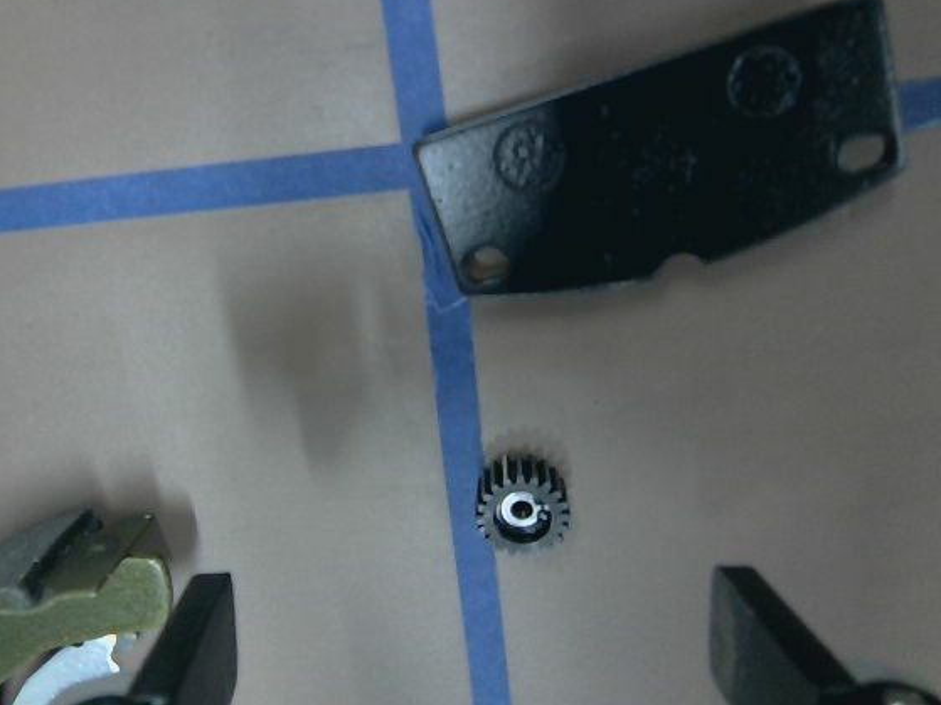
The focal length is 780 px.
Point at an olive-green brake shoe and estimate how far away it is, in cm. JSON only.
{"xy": [14, 640], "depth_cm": 17.8}
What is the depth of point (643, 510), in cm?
18.3
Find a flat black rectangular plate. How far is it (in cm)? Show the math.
Position in the image: (670, 152)
Edge pixels: (442, 238), (896, 90)
Apparent size = √((896 − 442)² + (238 − 90)²) = 478 px
True size ≈ 8.8 cm
Depth = focal length × true size ÷ apparent size = 780 × 8.8 ÷ 478 = 14.4 cm
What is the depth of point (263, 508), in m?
0.192
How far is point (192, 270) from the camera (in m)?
0.174
